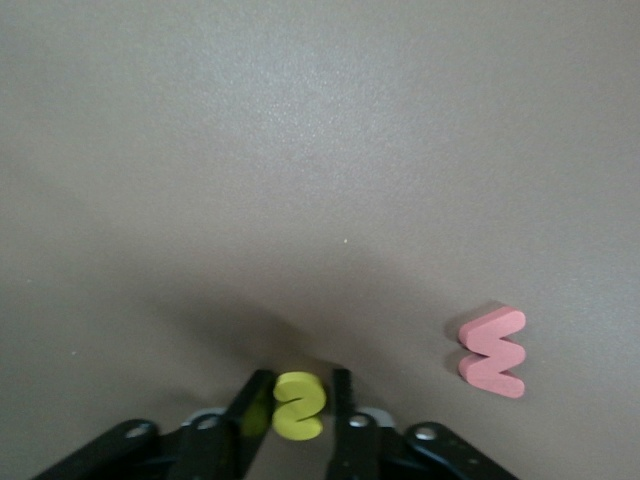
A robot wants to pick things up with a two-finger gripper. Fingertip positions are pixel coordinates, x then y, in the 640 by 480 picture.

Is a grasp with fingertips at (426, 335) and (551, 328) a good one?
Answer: Yes

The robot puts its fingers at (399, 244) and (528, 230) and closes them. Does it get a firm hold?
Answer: No

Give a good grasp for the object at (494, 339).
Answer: [[432, 350], [545, 347]]

